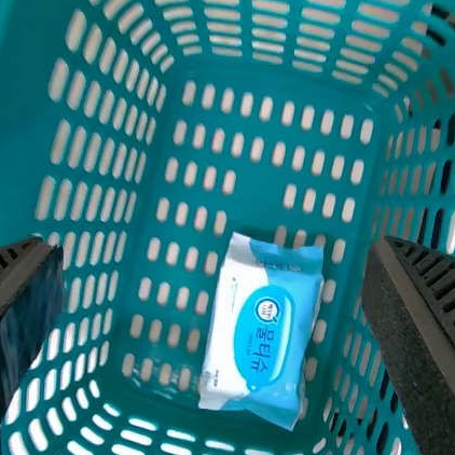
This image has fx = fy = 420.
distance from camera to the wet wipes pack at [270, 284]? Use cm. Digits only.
33.1

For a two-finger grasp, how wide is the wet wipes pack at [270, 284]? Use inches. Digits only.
3.1

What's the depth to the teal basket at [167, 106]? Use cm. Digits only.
37.4

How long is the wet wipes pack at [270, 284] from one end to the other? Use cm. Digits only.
13.8

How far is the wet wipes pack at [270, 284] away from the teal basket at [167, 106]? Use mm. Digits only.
180

